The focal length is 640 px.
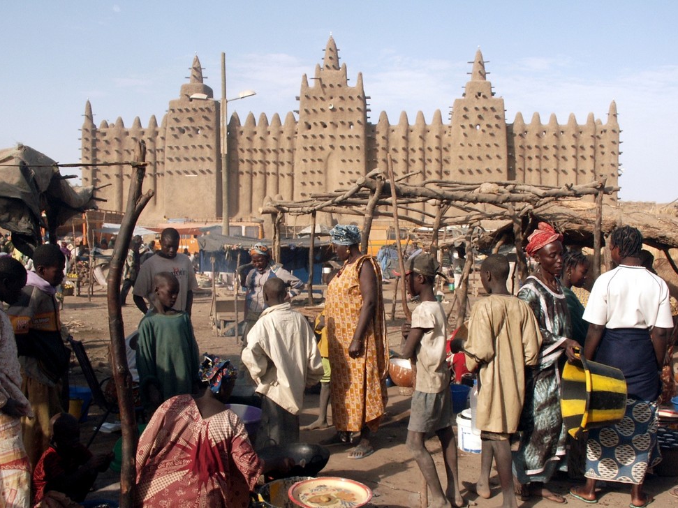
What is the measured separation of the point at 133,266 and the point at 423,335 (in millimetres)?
10076

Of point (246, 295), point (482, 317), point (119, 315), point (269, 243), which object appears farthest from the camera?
point (269, 243)

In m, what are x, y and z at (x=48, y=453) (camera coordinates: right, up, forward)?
(-1.53, -1.05, 3.35)

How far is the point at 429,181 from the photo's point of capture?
765 centimetres

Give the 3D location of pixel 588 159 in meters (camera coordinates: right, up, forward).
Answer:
(16.33, 6.20, 41.99)

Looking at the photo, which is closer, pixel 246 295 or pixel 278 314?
pixel 278 314

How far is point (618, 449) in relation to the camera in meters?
4.05

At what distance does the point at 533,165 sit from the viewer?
1671 inches

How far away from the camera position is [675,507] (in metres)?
4.03

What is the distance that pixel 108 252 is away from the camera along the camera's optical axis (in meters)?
19.9

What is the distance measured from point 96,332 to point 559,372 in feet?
31.2

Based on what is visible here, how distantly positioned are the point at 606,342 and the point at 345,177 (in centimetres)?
3830

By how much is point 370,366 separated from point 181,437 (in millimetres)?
2175

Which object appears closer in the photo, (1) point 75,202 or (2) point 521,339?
(2) point 521,339

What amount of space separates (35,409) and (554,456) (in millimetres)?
3130

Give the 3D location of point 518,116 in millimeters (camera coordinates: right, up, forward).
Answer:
(11966, 9197, 42716)

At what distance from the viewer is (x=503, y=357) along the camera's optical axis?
12.1ft

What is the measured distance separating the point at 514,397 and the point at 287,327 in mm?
1514

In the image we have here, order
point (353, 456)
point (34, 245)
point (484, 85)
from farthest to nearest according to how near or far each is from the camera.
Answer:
point (484, 85)
point (34, 245)
point (353, 456)

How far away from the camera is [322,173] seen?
1669 inches

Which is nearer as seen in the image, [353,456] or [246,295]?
[353,456]

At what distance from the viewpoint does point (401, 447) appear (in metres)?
5.23

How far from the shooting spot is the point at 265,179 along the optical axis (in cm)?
4438
